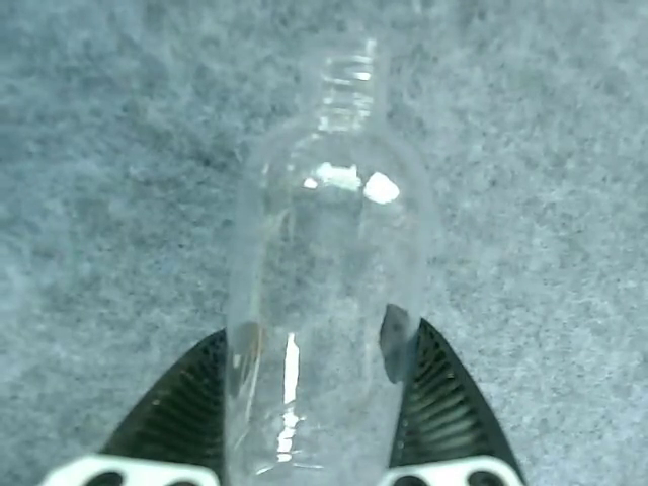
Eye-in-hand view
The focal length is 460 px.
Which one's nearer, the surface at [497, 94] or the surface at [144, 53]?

The surface at [144, 53]

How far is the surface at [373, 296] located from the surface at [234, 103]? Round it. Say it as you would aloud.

Six centimetres

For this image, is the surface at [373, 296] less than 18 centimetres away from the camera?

Yep

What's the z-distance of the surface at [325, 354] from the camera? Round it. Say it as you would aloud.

Twelve centimetres

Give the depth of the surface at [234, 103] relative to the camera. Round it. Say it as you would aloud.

Eleven centimetres

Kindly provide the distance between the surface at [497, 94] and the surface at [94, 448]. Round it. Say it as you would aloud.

Fourteen centimetres

